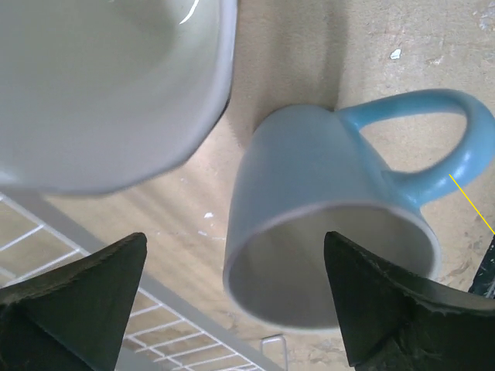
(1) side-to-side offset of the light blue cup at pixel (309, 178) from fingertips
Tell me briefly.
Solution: Close to 0.029 meters to the right.
